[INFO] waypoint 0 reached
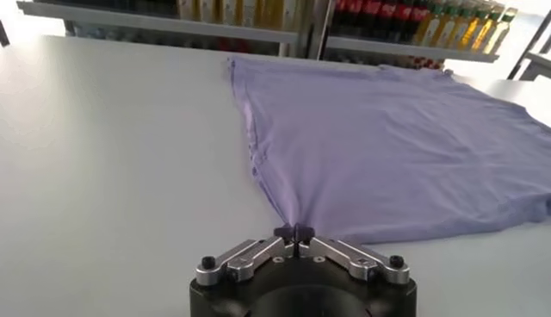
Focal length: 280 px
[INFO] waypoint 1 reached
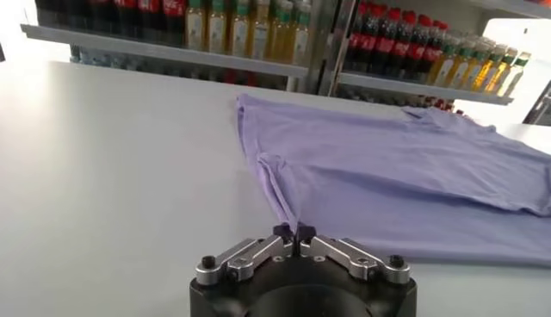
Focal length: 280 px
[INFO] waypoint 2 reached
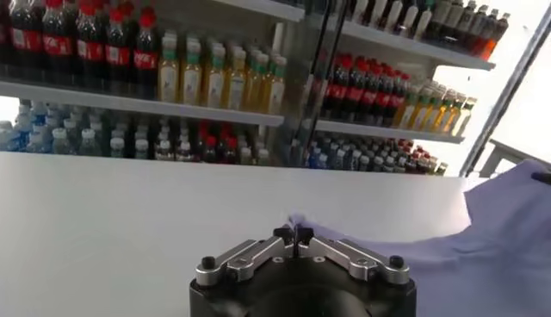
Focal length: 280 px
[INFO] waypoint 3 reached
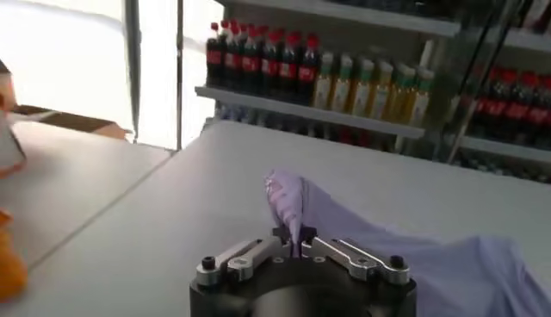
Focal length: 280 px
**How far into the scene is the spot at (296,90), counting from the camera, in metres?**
That's 1.079 m.

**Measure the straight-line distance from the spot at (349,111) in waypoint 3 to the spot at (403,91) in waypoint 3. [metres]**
They're about 0.199 m apart.

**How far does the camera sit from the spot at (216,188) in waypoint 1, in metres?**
Depth: 0.274 m.

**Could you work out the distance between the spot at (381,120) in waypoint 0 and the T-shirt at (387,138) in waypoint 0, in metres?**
Best guess: 0.053 m.

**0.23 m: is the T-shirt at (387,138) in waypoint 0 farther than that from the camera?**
Yes

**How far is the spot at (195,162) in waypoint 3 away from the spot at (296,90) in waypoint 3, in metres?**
Best guess: 0.738 m.

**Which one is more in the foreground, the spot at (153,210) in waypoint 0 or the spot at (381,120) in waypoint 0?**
The spot at (153,210) in waypoint 0 is nearer the lens.

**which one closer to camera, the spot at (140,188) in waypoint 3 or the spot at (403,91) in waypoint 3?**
Should be the spot at (140,188) in waypoint 3.

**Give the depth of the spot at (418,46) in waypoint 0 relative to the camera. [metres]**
Roughly 1.180 m.

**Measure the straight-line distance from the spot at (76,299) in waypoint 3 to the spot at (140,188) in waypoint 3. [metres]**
The distance is about 0.154 m.

